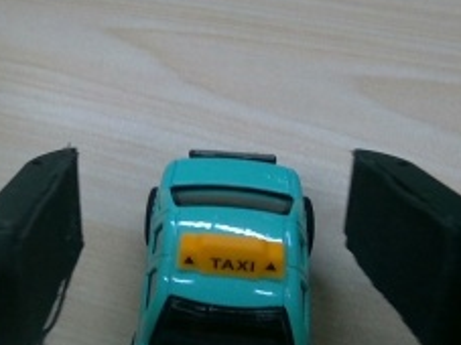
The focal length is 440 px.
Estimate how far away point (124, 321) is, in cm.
11.6
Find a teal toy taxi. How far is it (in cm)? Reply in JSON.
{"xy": [222, 333], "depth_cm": 8.7}
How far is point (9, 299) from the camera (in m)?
0.066
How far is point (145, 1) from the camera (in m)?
0.170
